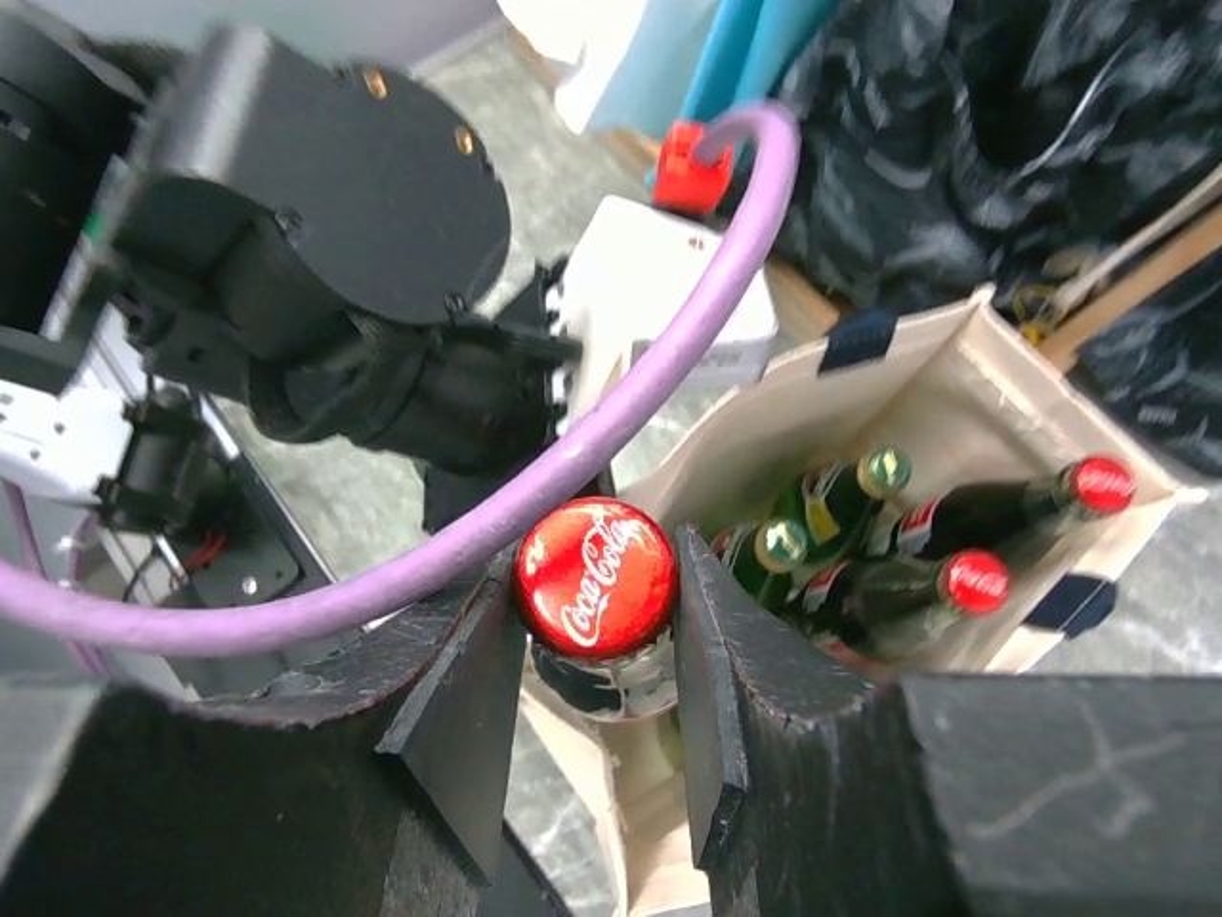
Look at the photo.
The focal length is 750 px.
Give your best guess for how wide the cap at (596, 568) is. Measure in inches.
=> The cap at (596, 568) is approximately 1.0 in in width.
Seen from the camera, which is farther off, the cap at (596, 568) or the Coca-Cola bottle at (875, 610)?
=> Of the cap at (596, 568) and the Coca-Cola bottle at (875, 610), the more remote from the camera is the Coca-Cola bottle.
